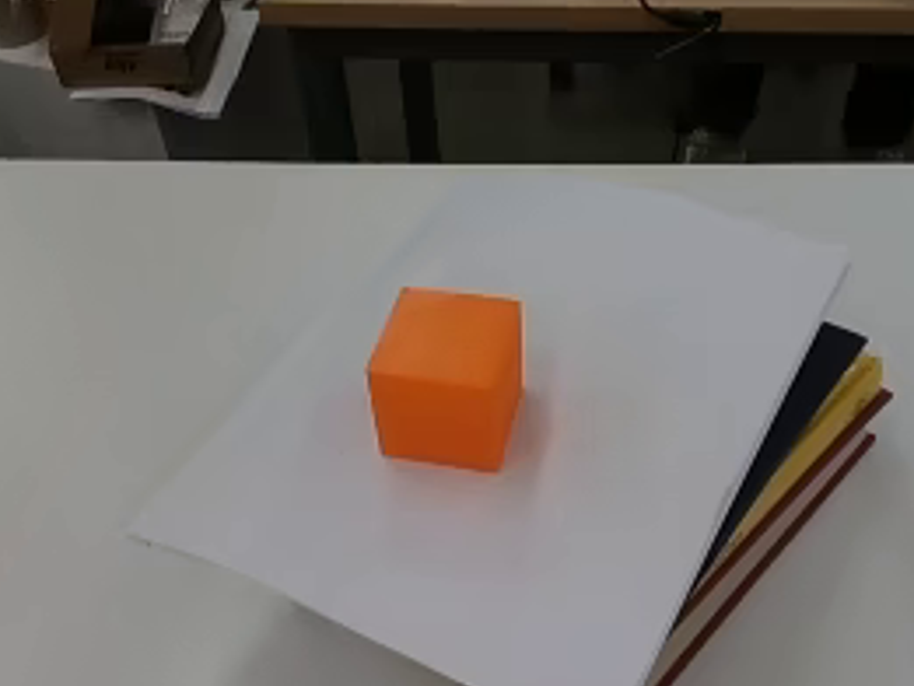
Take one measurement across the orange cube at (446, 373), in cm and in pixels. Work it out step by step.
Physical span ~ 6.9 cm
Edges: (437, 462), (456, 292)
Span in the image = sqrt((456 - 437)**2 + (462 - 292)**2) = 171 px
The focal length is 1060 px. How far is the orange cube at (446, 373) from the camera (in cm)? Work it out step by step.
Distance from the camera = focal length * physical span / span in the image = 1060 * 6.9 / 171 = 42.8 cm
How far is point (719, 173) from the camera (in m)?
0.738
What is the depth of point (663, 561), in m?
0.390
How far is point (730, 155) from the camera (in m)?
2.098
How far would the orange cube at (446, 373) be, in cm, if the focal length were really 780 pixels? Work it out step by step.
Distance from the camera = focal length * physical span / span in the image = 780 * 6.9 / 171 = 31.5 cm
